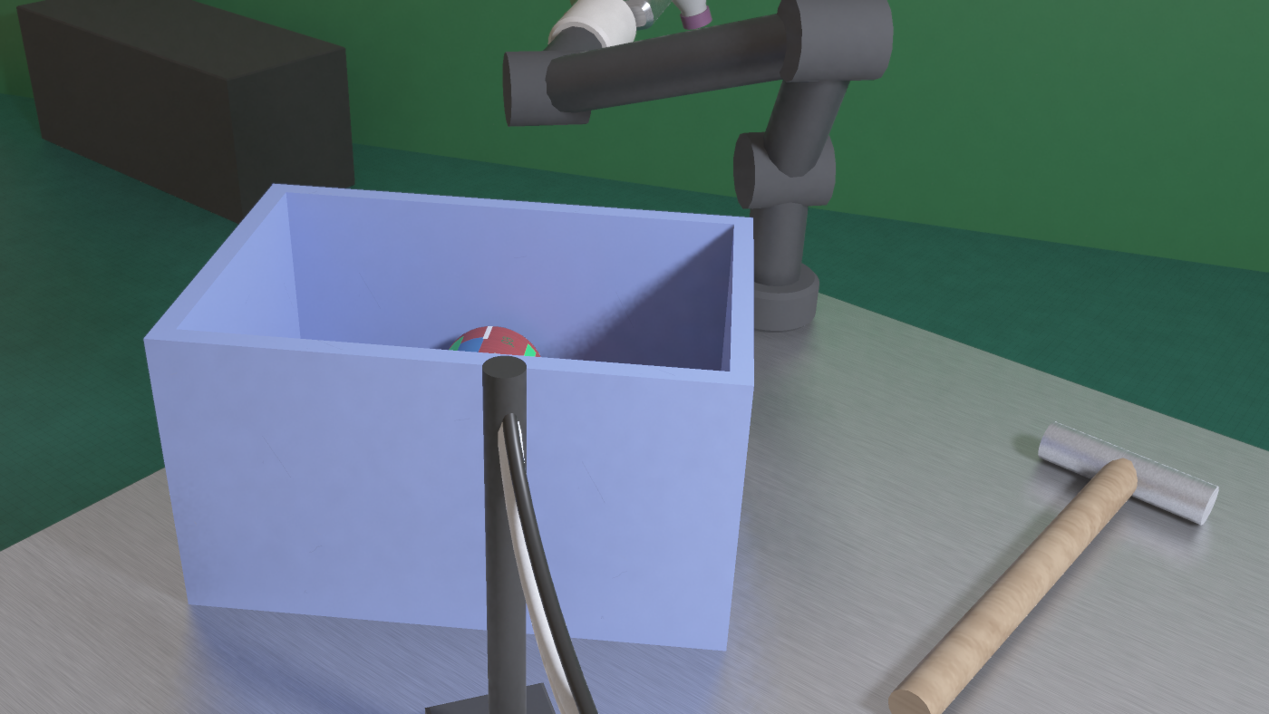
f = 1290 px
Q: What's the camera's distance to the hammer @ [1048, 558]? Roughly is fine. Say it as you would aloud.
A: Seventy-five centimetres
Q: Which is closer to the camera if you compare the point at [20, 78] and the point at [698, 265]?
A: The point at [698, 265]
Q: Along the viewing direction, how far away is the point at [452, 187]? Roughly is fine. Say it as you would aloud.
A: Three hundred fifty-two centimetres
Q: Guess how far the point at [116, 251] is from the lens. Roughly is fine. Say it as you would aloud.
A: Three hundred ten centimetres
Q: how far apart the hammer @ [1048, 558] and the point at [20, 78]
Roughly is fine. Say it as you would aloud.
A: Three hundred ninety-seven centimetres
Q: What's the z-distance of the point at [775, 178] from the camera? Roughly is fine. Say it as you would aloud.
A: Ninety-six centimetres
